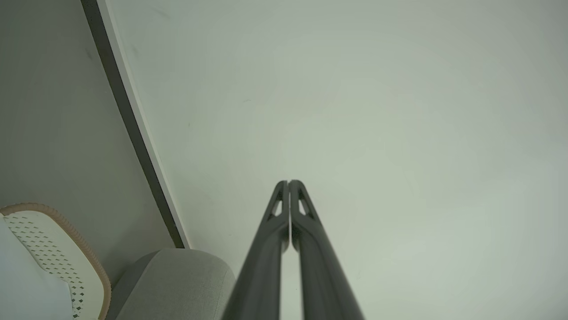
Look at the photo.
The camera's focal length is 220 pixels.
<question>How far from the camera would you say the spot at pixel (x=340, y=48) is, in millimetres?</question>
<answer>538 millimeters</answer>
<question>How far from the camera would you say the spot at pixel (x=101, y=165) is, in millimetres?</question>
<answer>582 millimeters</answer>
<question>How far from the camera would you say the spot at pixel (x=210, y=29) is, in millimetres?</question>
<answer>521 millimeters</answer>
